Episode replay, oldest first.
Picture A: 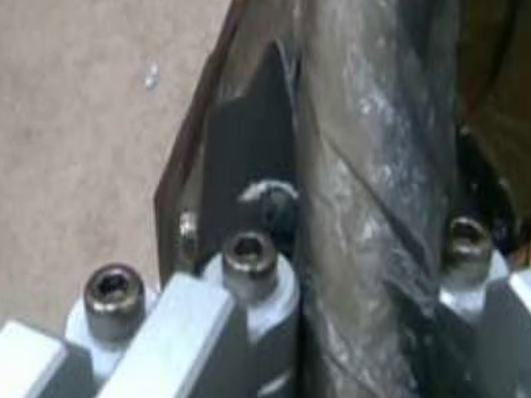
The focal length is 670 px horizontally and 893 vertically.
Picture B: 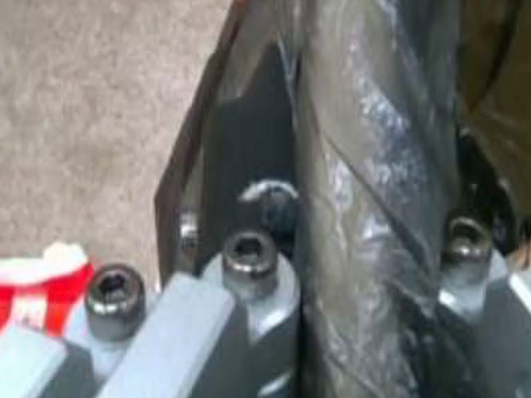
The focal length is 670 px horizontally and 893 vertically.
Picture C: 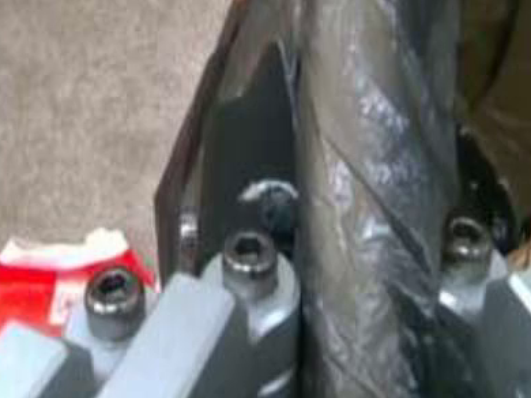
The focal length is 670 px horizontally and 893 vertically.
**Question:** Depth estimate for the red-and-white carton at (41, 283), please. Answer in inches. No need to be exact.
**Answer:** 20 in

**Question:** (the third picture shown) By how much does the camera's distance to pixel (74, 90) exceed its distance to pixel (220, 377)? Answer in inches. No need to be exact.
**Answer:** 22 in

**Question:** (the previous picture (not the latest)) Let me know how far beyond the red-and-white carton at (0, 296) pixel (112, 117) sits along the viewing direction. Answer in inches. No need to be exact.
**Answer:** 5 in

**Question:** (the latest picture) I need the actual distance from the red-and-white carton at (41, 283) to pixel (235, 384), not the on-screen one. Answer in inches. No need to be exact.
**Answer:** 18 in

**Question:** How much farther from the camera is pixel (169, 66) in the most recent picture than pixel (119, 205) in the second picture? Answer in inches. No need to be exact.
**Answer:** 4 in

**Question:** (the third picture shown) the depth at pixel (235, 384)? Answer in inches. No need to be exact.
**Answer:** 4 in

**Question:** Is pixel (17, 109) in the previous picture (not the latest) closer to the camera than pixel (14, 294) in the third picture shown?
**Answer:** nope

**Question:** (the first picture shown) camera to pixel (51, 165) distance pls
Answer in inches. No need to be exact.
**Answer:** 23 in

